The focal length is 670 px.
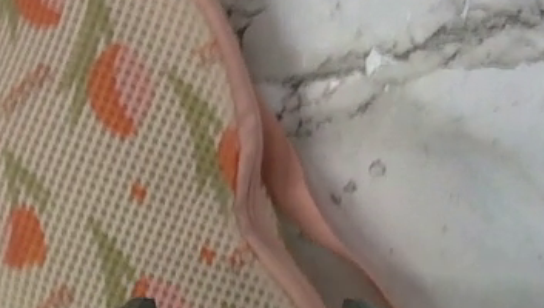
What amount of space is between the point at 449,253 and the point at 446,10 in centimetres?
8.2

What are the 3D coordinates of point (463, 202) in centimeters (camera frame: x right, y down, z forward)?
(6.5, 1.7, 22.5)

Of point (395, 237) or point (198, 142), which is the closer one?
point (198, 142)

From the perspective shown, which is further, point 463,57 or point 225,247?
point 463,57

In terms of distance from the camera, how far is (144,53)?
21.4 cm

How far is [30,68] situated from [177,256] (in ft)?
0.282

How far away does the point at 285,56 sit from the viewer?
0.250 m

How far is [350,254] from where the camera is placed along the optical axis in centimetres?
23.8

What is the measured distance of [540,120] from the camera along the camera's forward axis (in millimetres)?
215

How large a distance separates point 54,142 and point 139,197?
39mm

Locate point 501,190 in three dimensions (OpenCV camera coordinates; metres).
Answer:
(0.076, 0.012, 0.220)

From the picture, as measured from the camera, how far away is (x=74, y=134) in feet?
0.738

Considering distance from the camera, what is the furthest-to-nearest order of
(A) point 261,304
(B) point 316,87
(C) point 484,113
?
(B) point 316,87 > (C) point 484,113 > (A) point 261,304

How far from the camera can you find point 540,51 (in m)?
0.215

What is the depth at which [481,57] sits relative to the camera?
0.730 feet

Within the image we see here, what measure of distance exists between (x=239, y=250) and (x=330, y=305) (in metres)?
0.047

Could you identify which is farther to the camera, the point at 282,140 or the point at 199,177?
the point at 282,140

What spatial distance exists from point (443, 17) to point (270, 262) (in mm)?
101

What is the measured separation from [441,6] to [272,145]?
0.073 metres

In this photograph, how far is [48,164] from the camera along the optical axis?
0.230 metres

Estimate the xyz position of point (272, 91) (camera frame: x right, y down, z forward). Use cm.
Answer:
(0.0, -2.3, 25.3)

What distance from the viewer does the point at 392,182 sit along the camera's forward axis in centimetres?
23.5

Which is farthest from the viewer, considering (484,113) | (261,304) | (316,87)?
(316,87)
